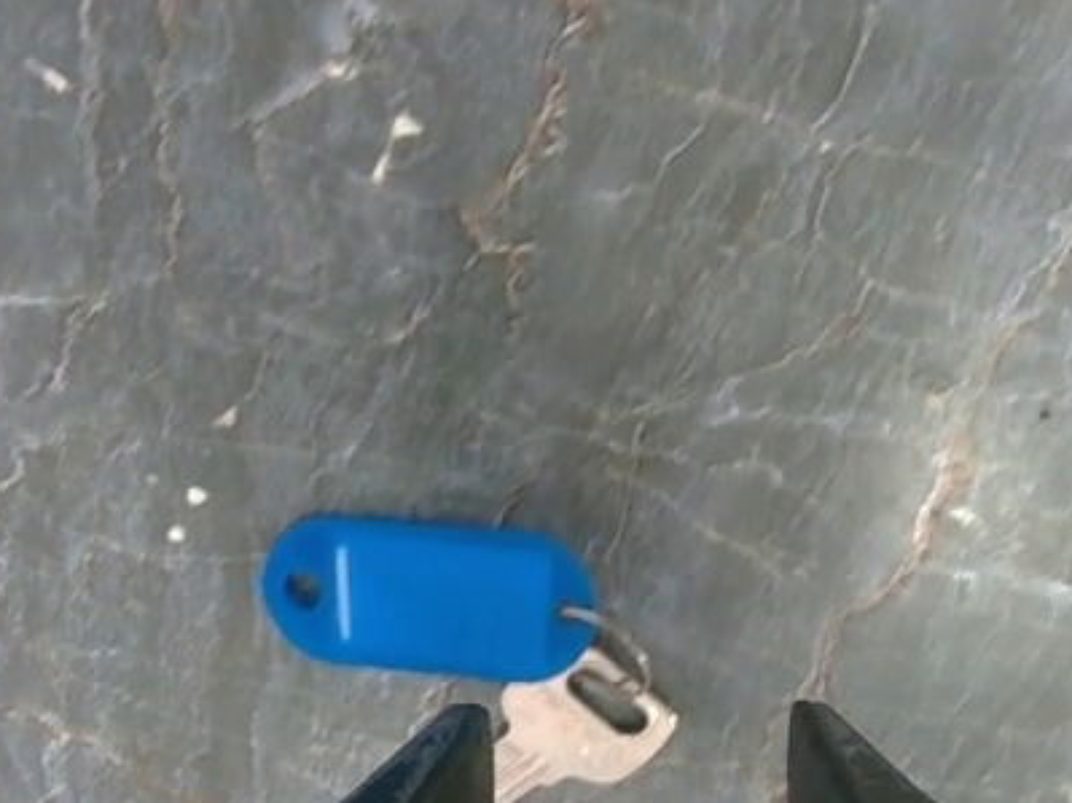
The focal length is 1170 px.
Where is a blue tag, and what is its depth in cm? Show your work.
Position in the image: (398, 594)
Edges: (261, 583), (561, 611)
Apparent span = sqrt((561 - 261)^2 + (611 - 583)^2) = 301 px
Actual span ≈ 4.4 cm
Distance = focal length * actual span / apparent span = 1170 * 4.4 / 301 = 17.1 cm
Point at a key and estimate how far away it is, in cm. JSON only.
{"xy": [562, 742], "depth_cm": 18.0}
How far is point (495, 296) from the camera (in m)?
0.149
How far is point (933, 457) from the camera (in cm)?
15.6
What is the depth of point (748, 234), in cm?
14.4
